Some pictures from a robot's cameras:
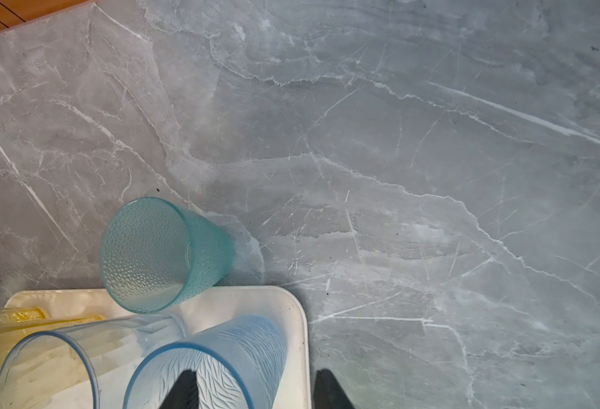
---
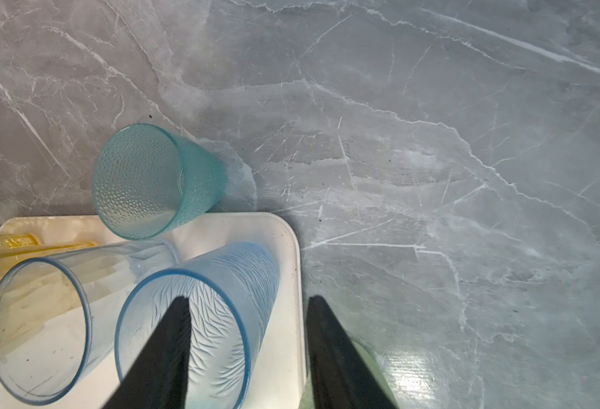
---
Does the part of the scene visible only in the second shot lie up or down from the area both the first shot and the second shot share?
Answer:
down
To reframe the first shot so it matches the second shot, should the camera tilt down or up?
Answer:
down
